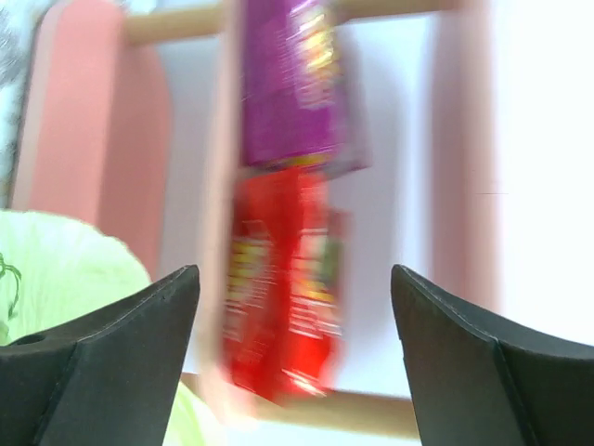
Input: Estimate depth: the point at (315,321).
Output: roughly 0.223 meters
Input: How much distance separates the camera from the bag at (56,269)?
Output: roughly 0.171 meters
Input: The point at (480,177) and the point at (131,352): distance?
Output: roughly 0.201 meters
Input: Tell me if the point at (480,177) is beyond 0.4 meters from the camera.
Output: no
Input: Please tell me the depth of the point at (131,352) as seen from the camera.
Output: roughly 0.089 meters
